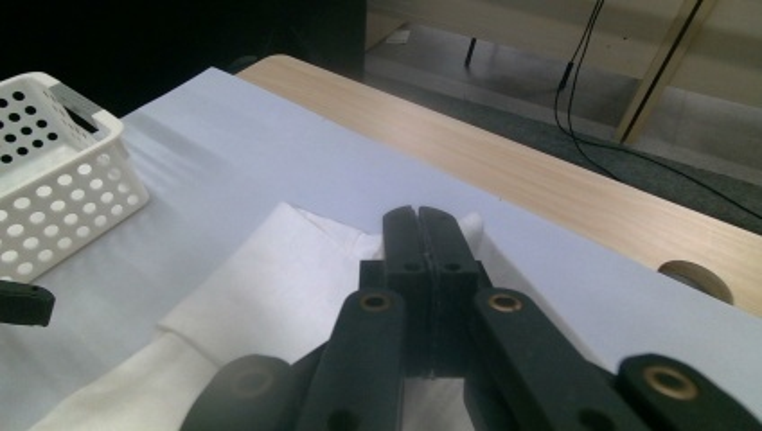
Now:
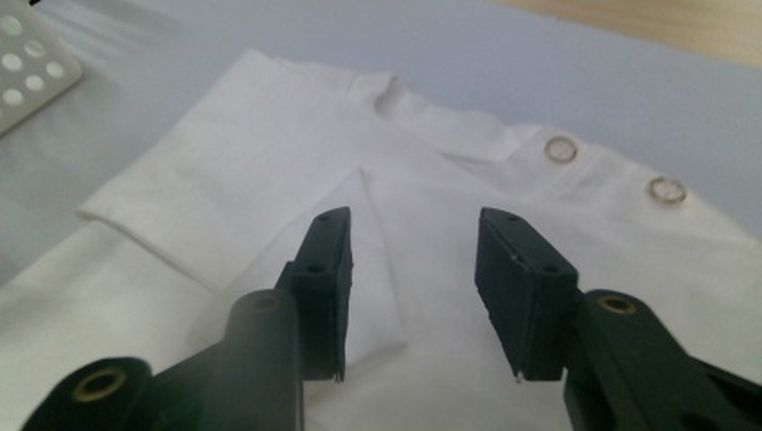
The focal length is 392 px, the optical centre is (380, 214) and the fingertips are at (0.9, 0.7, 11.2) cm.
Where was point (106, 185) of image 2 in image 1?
[178, 307]
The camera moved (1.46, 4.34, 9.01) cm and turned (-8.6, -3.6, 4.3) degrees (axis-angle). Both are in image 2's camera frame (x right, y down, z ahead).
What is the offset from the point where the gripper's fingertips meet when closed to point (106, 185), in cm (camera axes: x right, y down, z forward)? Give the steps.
Match in image 1: (178, 307)
Lens distortion: small
With the camera's turn undone = (178, 307) rotated by (8.6, 3.6, -4.3) degrees = (218, 258)
Disparity in x = 218 - 106 = 112 px
Pixels from centre = 218 - 380 = -162 px
Depth = (focal length * move right - pixels from centre * move ahead) / disparity = (392 * 1.46 - (-162) * 9.01) / 112 = (572.32 - (-1459.62)) / 112 = 2031.94 / 112 = 18.1 cm
Right of the camera: about -12.8 cm
Down from the camera: about -1.3 cm
Offset = (right, down, depth) - fingertips = (-12.8, -1.3, 18.1) - (0.9, 0.7, 11.2) = (-13.7, -2.0, 6.9) cm
Between the fingers? no
